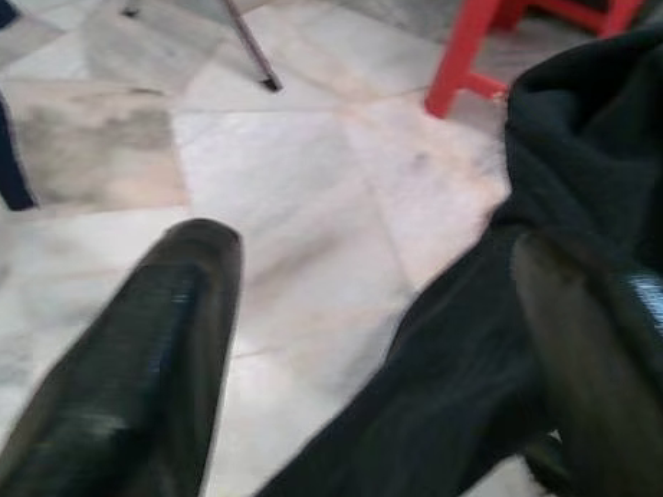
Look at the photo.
### What's the range from the camera to the spot at [2, 460]?
61 mm.

### What's the range from the camera to the spot at [181, 197]?
1026 mm.

### What's the range from the camera to the spot at [380, 128]?
1136 mm.

### What's the range from the camera to the spot at [258, 354]?
899 mm.

### What's the range from the camera to the spot at [215, 369]?
80 mm.

### What's the range from the camera to the spot at [460, 134]?
1147 mm.

